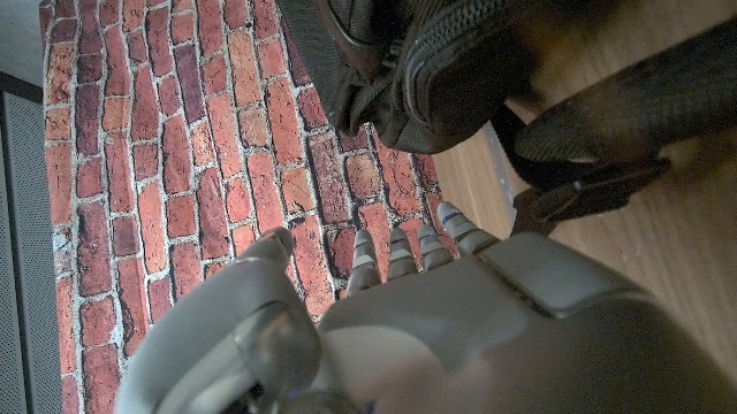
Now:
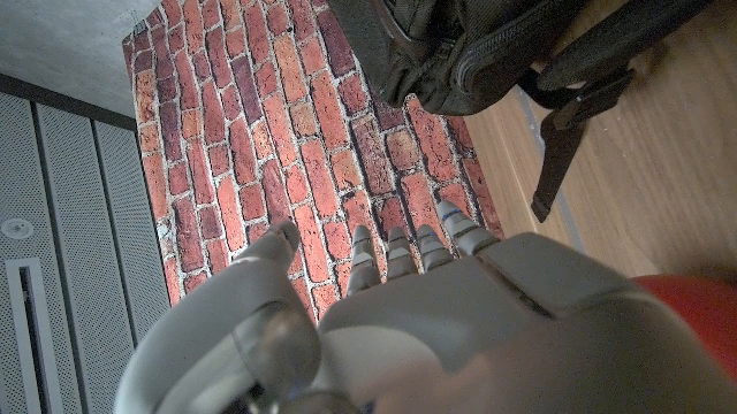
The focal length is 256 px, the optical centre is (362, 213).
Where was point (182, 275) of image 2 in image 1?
[79, 300]
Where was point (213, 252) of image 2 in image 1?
[125, 273]
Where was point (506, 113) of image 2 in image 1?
[474, 158]
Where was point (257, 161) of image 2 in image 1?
[193, 168]
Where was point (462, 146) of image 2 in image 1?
[426, 179]
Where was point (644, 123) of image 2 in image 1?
[665, 229]
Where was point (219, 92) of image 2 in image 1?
[155, 81]
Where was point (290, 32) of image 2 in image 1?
[249, 28]
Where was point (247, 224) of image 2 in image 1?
[171, 243]
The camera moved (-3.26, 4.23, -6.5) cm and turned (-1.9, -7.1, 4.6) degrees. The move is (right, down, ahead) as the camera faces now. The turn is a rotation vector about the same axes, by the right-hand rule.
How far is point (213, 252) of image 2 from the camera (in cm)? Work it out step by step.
Same point in image 1: (125, 273)
Lens distortion: small
Corrected for the turn = (125, 273) rotated by (1.9, 7.1, -4.6) degrees = (184, 275)
Disparity in x = 184 - 213 = -29 px
Pixels from centre = 184 - 362 = -178 px
Depth = (focal length * move right - pixels from centre * move ahead) / disparity = (256 * (-3.26) - (-178) * (-6.5)) / (-29) = (-834.56 - 1157) / (-29) = -1991.56 / (-29) = 68.7 cm
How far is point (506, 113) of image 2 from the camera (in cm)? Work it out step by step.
Same point in image 1: (474, 158)
Lens distortion: small, but non-square pixels can throw off triangulation
Depth ~ 34.2 cm
